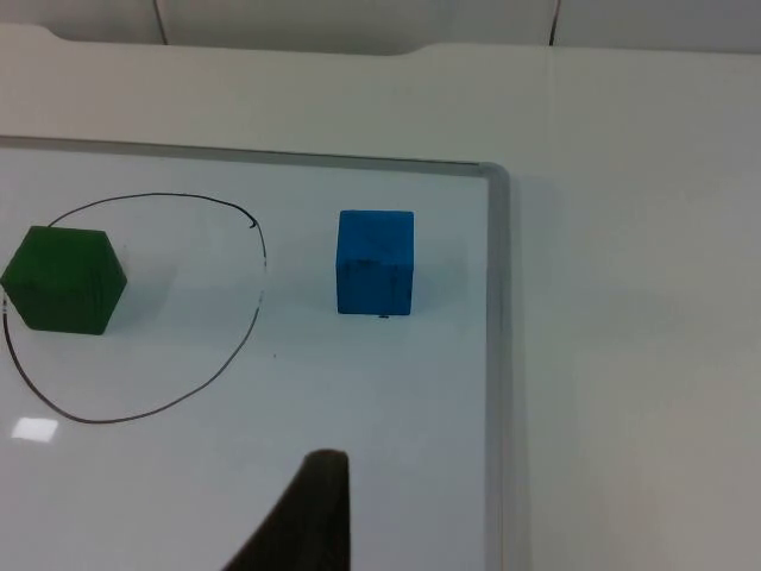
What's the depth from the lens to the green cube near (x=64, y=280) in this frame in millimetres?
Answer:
446 mm.
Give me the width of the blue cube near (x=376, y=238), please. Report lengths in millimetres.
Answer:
48 mm.
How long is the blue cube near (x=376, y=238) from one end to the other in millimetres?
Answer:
69 mm.
